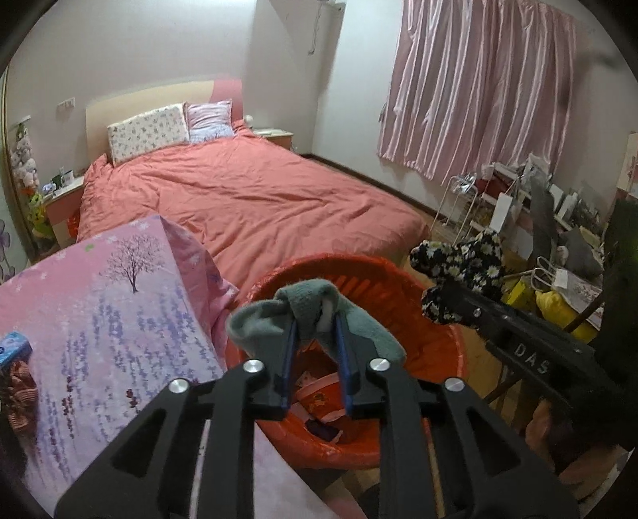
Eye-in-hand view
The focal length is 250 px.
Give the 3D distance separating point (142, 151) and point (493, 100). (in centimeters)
The distance is about 272.6 cm.
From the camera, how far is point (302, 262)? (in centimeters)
About 32.3 cm from the camera.
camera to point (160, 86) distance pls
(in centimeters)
About 127.0 cm.
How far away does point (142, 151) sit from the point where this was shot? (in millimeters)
It's 1307 mm away.
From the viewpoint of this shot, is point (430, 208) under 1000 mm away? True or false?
false
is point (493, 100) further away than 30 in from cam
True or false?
true
